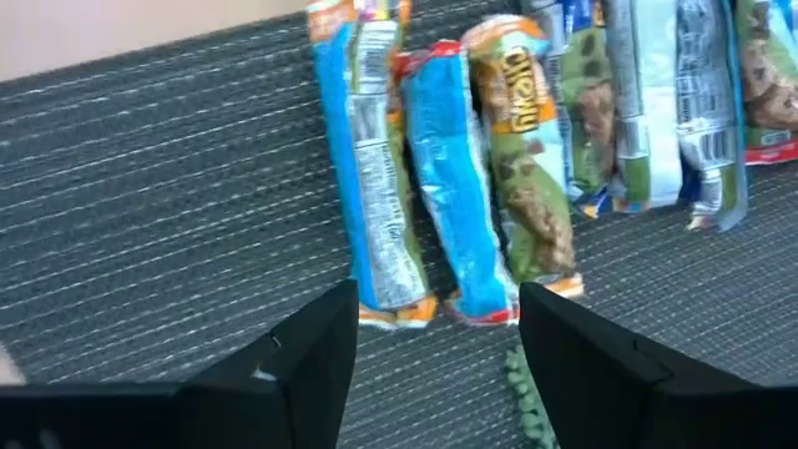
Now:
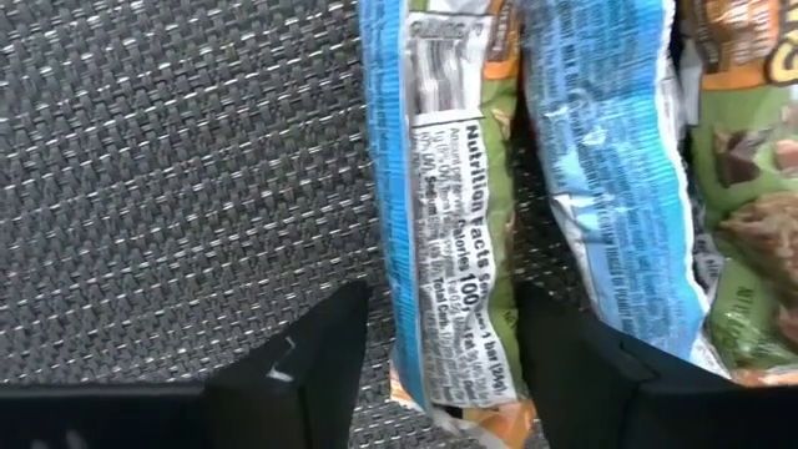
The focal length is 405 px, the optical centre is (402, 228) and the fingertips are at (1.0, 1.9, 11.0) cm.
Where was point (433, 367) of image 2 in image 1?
[378, 280]
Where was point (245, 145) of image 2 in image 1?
[248, 158]
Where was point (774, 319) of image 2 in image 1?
[535, 253]
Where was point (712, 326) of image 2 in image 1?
[508, 258]
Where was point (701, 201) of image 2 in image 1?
[498, 190]
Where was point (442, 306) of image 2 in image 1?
[379, 241]
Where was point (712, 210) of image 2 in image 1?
[502, 194]
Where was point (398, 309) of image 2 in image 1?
[356, 247]
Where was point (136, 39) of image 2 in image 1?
[187, 96]
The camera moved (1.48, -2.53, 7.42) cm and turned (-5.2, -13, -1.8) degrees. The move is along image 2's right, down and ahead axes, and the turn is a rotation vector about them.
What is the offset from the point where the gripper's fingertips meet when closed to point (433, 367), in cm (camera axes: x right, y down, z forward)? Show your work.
Same point in image 1: (378, 280)
Lens distortion: small
Without the rotation = (378, 280) rotated by (5.2, 13, 1.8) degrees = (469, 244)
Shift in y = 244 - 367 = -123 px
Pixels from centre = 244 - 228 = 16 px
Depth = (focal length * move down - pixels from centre * move ahead) / shift = (405 * (-2.53) - 16 * 7.42) / (-123) = (-1024.65 - 118.72) / (-123) = -1143.37 / (-123) = 9.3 cm
Right of the camera = (x - centre x) * depth / focal length = (433 - 402) * 9.3 / 405 = 0.7 cm
Down from the camera = (y - centre y) * depth / focal length = (367 - 228) * 9.3 / 405 = 3.2 cm
Offset = (right, down, depth) - fingertips = (0.7, 3.2, 9.3) - (1.0, 1.9, 11.0) = (-0.3, 1.3, -1.7) cm
Is that point where the fingertips would close? yes
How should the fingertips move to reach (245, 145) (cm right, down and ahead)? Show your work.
Same point in image 1: (248, 158)
Lens distortion: small
Without the rotation = (248, 158) rotated by (5.2, 13, 1.8) degrees = (347, 121)
Shift in x = 347 - 245 = 102 px
Pixels from centre = 347 - 402 = -55 px
Depth = (focal length * move right - pixels from centre * move ahead) / shift = (405 * 1.48 - (-55) * 7.42) / 102 = (599.4 - (-408.1)) / 102 = 1007.5 / 102 = 9.9 cm
Right of the camera = (x - centre x) * depth / focal length = (245 - 402) * 9.9 / 405 = -3.8 cm
Down from the camera = (y - centre y) * depth / focal length = (145 - 228) * 9.9 / 405 = -2.0 cm
Offset = (right, down, depth) - fingertips = (-3.8, -2.0, 9.9) - (1.0, 1.9, 11.0) = (-4.8, -3.9, -1.1) cm
Is that point where the fingertips would close? no
